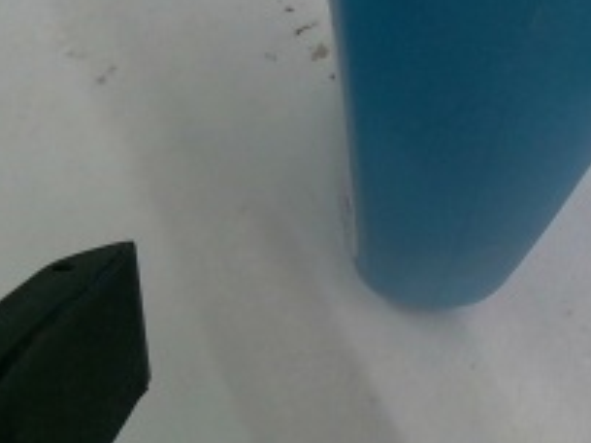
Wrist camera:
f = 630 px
Prompt: camera to the spot at pixel column 278, row 386 distance pls
Give it in centimetres.
Response: 17 cm

Prompt: is the spot at pixel column 499, row 272 behind the spot at pixel column 208, row 243 depth-wise
Reply YES or NO.
Response: NO

Prompt: Determine whether the spot at pixel column 438, row 403 is positioned at a distance of less than 9 cm from the camera. Reply YES or NO.
Response: NO

Prompt: How far back from the lens is the spot at pixel column 449, row 322 (centimetres)?
Response: 17 cm

